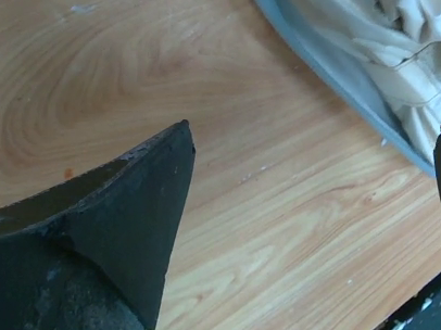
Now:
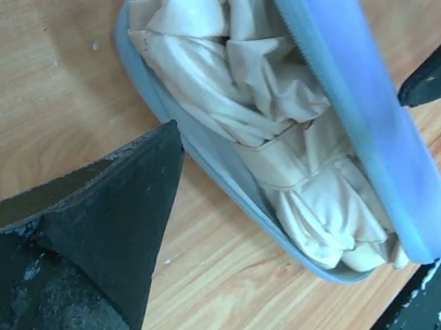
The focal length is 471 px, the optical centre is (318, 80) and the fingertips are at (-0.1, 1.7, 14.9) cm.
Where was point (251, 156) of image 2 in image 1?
[384, 75]
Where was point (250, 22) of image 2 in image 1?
out of view
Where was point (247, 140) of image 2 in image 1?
[384, 60]
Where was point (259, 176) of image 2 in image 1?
[388, 92]
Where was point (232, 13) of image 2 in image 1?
out of view
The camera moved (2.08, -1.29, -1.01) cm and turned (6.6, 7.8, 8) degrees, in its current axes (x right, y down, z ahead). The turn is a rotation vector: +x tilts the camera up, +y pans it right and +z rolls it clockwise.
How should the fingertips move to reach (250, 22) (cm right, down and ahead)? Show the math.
In image 1: out of view, so can't triangulate
Depth ≈ 15.6 cm
Right of the camera = (x - centre x) * depth / focal length = (250 - 318) * 15.6 / 471 = -2.3 cm
Down from the camera = (y - centre y) * depth / focal length = (22 - 80) * 15.6 / 471 = -1.9 cm
Offset = (right, down, depth) - fingertips = (-2.3, -1.9, 15.6) - (-0.1, 1.7, 14.9) = (-2.2, -3.6, 0.7) cm
Between the fingers? no
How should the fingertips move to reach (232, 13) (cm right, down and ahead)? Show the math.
In image 1: out of view, so can't triangulate
Depth ≈ 15.7 cm
Right of the camera = (x - centre x) * depth / focal length = (232 - 318) * 15.7 / 471 = -2.9 cm
Down from the camera = (y - centre y) * depth / focal length = (13 - 80) * 15.7 / 471 = -2.2 cm
Offset = (right, down, depth) - fingertips = (-2.9, -2.2, 15.7) - (-0.1, 1.7, 14.9) = (-2.8, -3.9, 0.8) cm
Between the fingers? no
